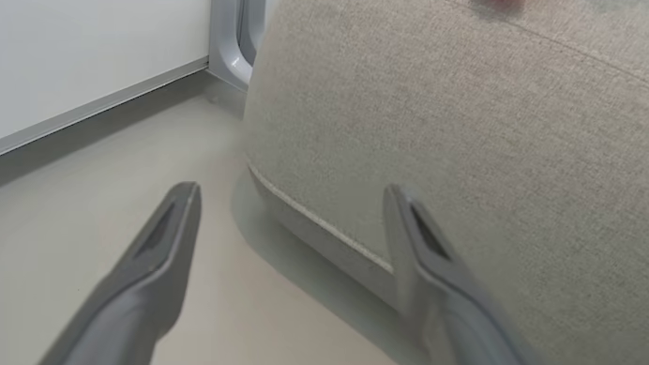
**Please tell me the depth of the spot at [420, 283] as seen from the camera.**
Its depth is about 8.2 cm.

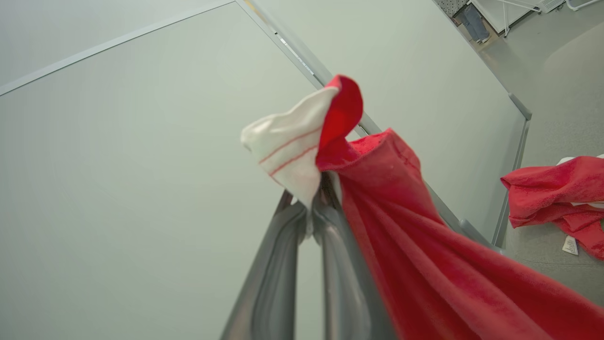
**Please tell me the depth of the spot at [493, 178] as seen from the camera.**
Its depth is about 85.8 cm.

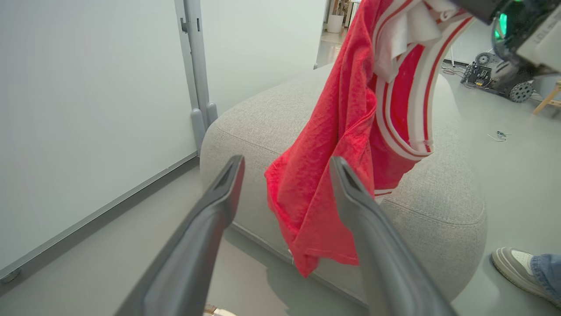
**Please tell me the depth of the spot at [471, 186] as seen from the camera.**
Its depth is about 30.6 cm.

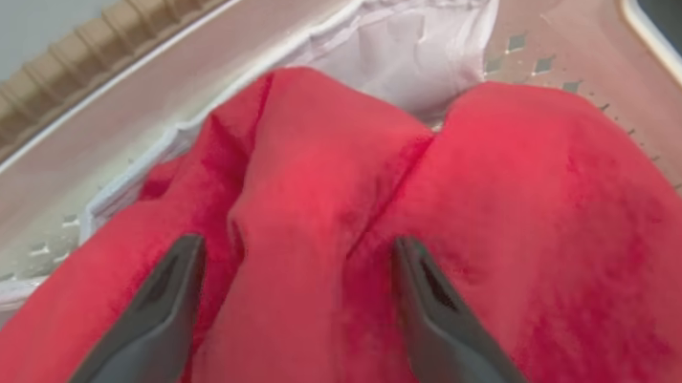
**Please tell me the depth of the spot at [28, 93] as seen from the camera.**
Its depth is about 9.1 cm.

